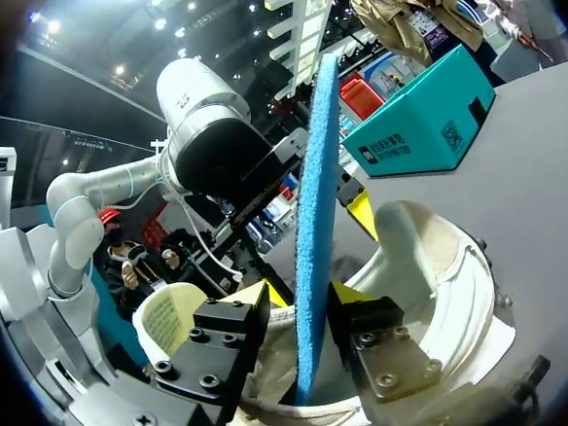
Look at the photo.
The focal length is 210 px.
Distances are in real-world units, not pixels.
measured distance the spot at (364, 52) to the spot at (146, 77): 807 cm
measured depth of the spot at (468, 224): 15 cm
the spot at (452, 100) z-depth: 22 cm
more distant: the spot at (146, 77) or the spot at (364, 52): the spot at (364, 52)
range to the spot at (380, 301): 7 cm
